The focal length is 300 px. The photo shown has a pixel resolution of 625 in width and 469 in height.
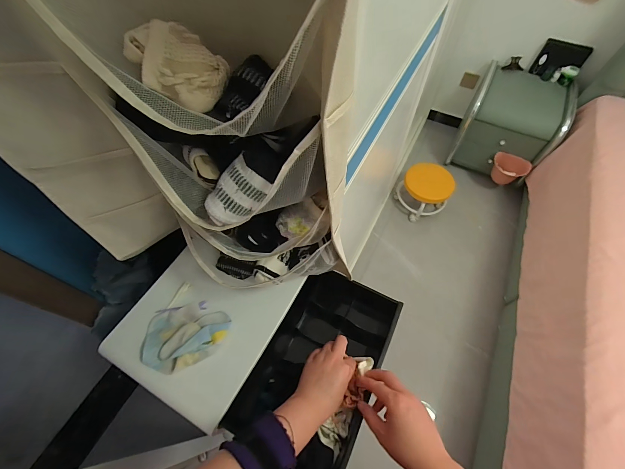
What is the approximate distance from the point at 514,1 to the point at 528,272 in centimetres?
138.4

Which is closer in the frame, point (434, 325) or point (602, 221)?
point (602, 221)

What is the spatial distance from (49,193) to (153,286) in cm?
24.3

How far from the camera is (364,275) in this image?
1.491m

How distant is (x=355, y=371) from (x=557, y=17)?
196.9 cm

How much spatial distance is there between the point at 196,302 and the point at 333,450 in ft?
1.095

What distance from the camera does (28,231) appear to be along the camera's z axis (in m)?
0.644

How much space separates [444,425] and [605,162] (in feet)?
4.129

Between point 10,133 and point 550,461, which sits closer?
point 10,133

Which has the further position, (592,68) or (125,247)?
(592,68)

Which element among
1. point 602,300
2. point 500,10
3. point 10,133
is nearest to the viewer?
point 10,133

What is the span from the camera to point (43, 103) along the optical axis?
29.8 centimetres

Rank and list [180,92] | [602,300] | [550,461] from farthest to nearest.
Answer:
1. [602,300]
2. [550,461]
3. [180,92]

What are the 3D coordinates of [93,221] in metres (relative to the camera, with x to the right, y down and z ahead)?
(-0.316, -0.019, 0.428)

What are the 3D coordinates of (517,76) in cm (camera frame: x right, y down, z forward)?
(114.1, -88.1, 164.5)

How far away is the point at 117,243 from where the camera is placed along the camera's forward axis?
1.552ft

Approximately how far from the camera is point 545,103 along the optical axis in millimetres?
1557

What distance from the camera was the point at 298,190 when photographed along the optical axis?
319 millimetres

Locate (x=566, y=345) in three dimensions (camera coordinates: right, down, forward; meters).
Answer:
(0.773, 0.339, 0.901)

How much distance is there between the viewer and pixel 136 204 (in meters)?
0.430

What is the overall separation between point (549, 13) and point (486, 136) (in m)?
0.615

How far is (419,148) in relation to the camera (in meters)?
2.129

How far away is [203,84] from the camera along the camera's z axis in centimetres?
24.9
